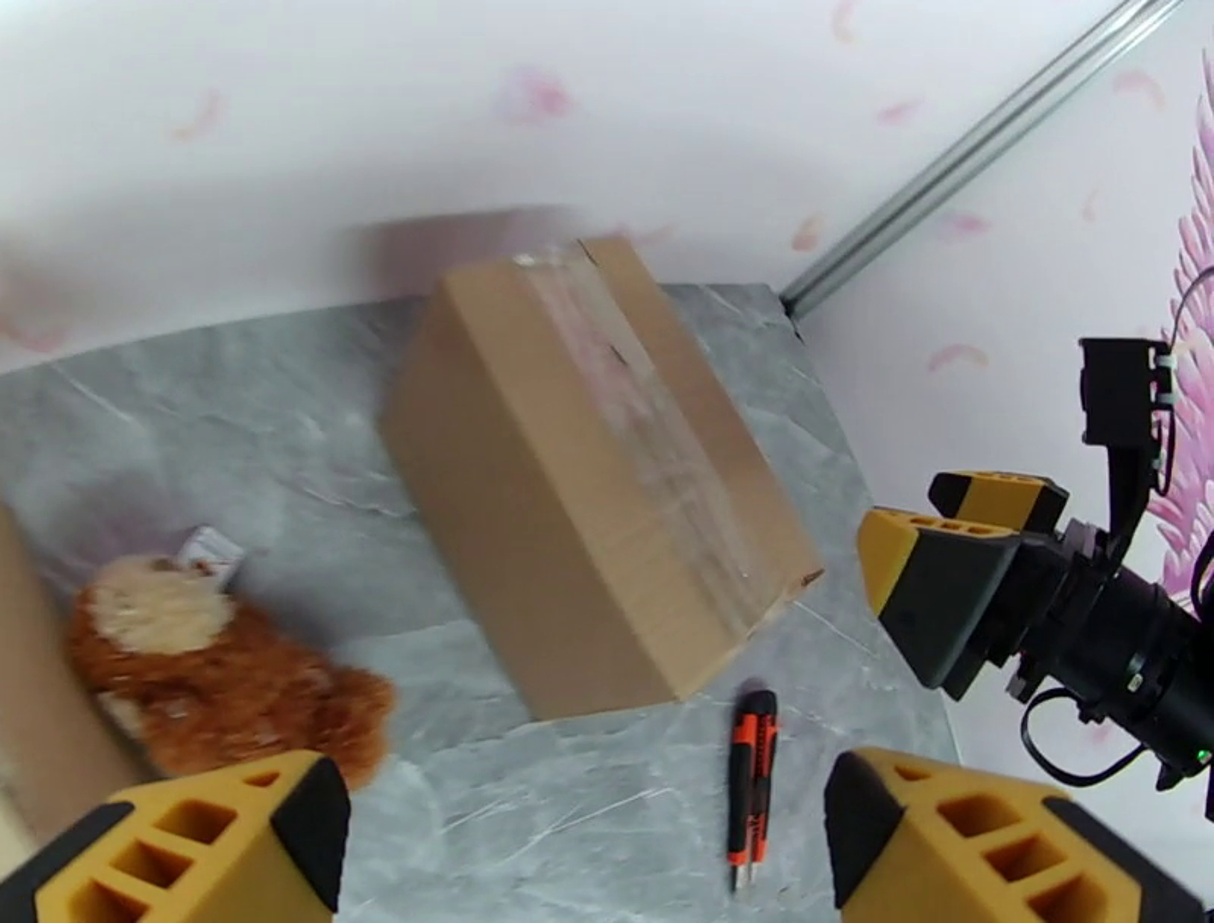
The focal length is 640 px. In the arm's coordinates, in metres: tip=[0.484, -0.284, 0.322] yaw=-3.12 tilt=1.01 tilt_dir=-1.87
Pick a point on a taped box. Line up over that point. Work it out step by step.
Taped box: pixel (592, 488)
Where the gripper would land: (383, 760)
Offset right in the picture ≈ 0.071 m
Offset up in the picture ≈ 0.125 m
Picture right, in the arm's axes = (cos(yaw), sin(yaw)) = (cos(-3.12), sin(-3.12)) = (-1.000, -0.022)
Picture up, in the arm's axes = (-sin(yaw), cos(yaw)) = (0.022, -1.000)
Move = offset right × picture right + offset up × picture up = 0.071 × (-1.000, -0.022) + 0.125 × (0.022, -1.000) = (-0.068, -0.127) m
Target = tip + move = (0.484, -0.284) + (-0.068, -0.127) = (0.416, -0.411) m
Length of the move = √((-0.068)² + (-0.127)²) = 0.144 m
Lined up before the move (within 0.02 m)? 0.144 ≥ 0.02, so no
